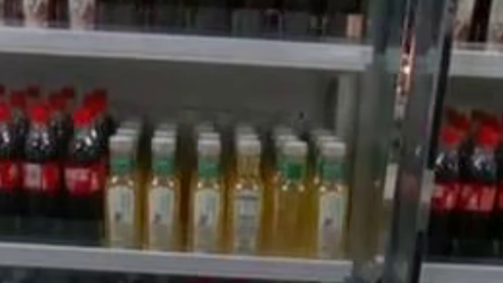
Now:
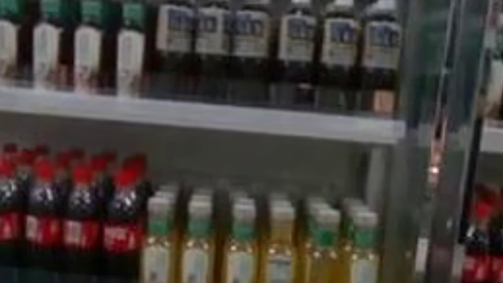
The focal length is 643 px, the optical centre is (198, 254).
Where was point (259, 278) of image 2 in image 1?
[226, 214]
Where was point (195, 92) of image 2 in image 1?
[152, 21]
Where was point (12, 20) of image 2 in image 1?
out of view
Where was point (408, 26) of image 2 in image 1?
out of view
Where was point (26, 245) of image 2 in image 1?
out of view
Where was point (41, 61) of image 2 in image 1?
out of view
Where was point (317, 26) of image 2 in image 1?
out of view
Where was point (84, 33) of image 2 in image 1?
out of view
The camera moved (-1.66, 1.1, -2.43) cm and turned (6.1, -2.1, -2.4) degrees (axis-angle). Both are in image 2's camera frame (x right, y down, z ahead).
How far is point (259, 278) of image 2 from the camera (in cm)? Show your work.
Same point in image 1: (226, 214)
Lens distortion: small
Corrected for the turn = (226, 214) rotated by (-6.1, 2.1, 2.4) degrees = (250, 284)
Disparity in x = 250 − 259 = -9 px, too small to triangulate
Depth ≈ 114.3 cm
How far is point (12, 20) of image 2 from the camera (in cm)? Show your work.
Same point in image 1: out of view, so can't triangulate
Depth ≈ 110.9 cm
